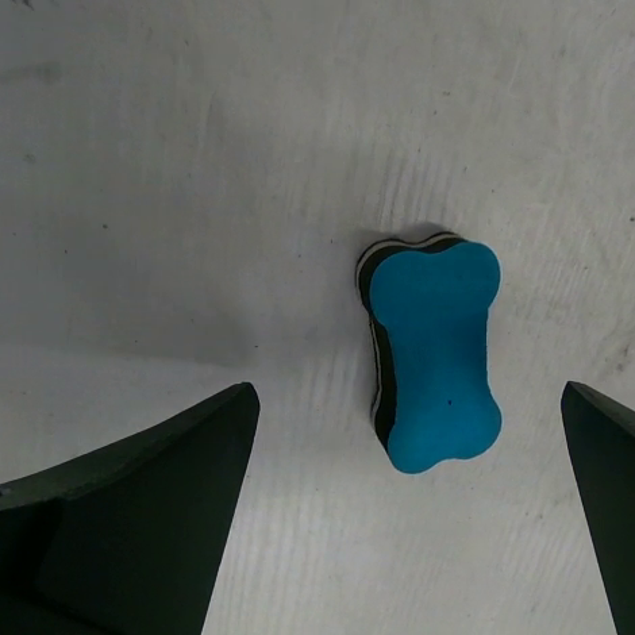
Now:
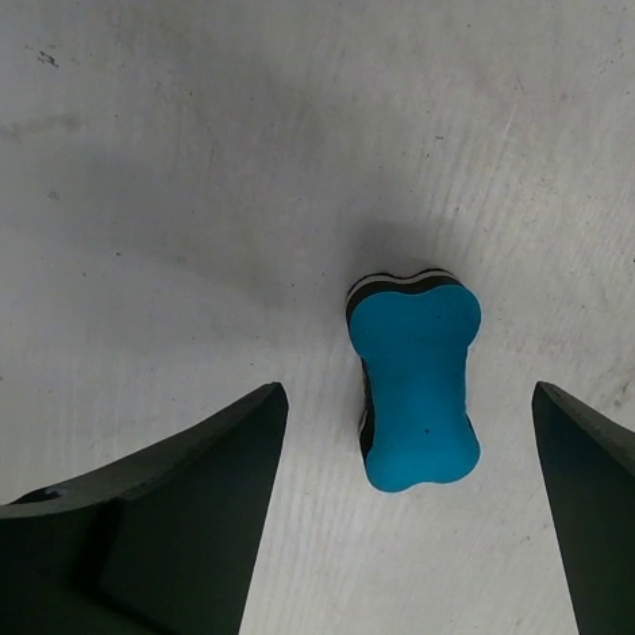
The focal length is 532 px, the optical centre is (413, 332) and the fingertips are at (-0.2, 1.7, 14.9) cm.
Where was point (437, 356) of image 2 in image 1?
[457, 319]
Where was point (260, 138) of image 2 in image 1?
[262, 93]
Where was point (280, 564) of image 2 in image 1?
[289, 572]
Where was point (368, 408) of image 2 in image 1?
[383, 384]
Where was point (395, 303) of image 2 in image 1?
[415, 263]
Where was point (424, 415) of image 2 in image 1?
[447, 384]
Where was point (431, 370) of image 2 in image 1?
[452, 335]
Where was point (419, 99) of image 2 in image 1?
[425, 52]
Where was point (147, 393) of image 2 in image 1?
[139, 388]
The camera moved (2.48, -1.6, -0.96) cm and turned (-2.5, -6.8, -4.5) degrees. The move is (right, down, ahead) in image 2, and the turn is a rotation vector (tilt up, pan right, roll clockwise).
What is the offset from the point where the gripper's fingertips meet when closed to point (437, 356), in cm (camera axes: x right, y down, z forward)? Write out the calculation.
Match in image 1: (457, 319)
Lens distortion: small
Corrected for the turn = (457, 319) rotated by (2.5, 6.8, 4.5) degrees = (523, 301)
Parallax in x = 523 - 437 = 86 px
Pixels from centre = 523 - 413 = 110 px
Depth = (focal length * move right - pixels from centre * move ahead) / parallax = (532 * 2.48 - 110 * (-0.96)) / 86 = (1319.36 - (-105.6)) / 86 = 1424.96 / 86 = 16.6 cm
Right of the camera = (x - centre x) * depth / focal length = (437 - 413) * 16.6 / 532 = 0.7 cm
Down from the camera = (y - centre y) * depth / focal length = (356 - 332) * 16.6 / 532 = 0.7 cm
Offset = (right, down, depth) - fingertips = (0.7, 0.7, 16.6) - (-0.2, 1.7, 14.9) = (0.9, -1.0, 1.7) cm
Between the fingers? no
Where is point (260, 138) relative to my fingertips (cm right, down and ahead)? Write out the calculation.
Match in image 1: (262, 93)
Lens distortion: small
Corrected for the turn = (262, 93) rotated by (2.5, 6.8, 4.5) degrees = (346, 62)
Parallax in x = 346 - 260 = 86 px
Pixels from centre = 346 - 413 = -67 px
Depth = (focal length * move right - pixels from centre * move ahead) / parallax = (532 * 2.48 - (-67) * (-0.96)) / 86 = (1319.36 - 64.32) / 86 = 1255.04 / 86 = 14.6 cm
Right of the camera = (x - centre x) * depth / focal length = (260 - 413) * 14.6 / 532 = -4.2 cm
Down from the camera = (y - centre y) * depth / focal length = (138 - 332) * 14.6 / 532 = -5.3 cm
Offset = (right, down, depth) - fingertips = (-4.2, -5.3, 14.6) - (-0.2, 1.7, 14.9) = (-4.0, -7.0, -0.3) cm
Between the fingers? no
